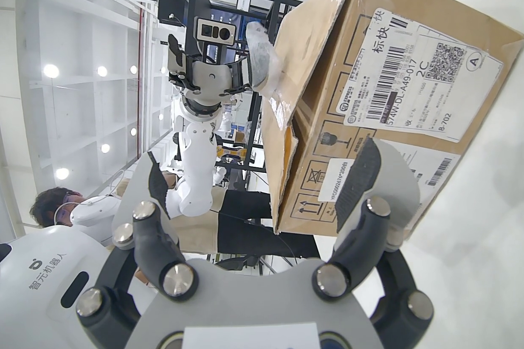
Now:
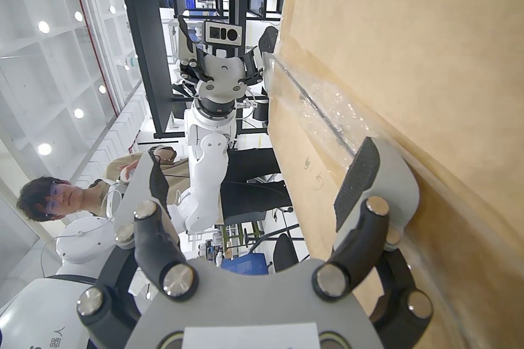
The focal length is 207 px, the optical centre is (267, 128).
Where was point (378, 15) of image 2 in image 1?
[293, 43]
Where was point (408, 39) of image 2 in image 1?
[296, 47]
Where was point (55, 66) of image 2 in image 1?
[101, 104]
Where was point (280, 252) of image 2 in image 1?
hidden
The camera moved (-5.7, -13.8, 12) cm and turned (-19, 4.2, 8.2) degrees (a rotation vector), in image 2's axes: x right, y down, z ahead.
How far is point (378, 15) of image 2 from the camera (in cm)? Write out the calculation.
Match in image 1: (293, 43)
Lens distortion: too large to triangulate
Depth ≈ 9.1 cm
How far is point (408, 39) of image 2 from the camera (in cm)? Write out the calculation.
Match in image 1: (296, 47)
Lens distortion: too large to triangulate
Depth ≈ 7.8 cm
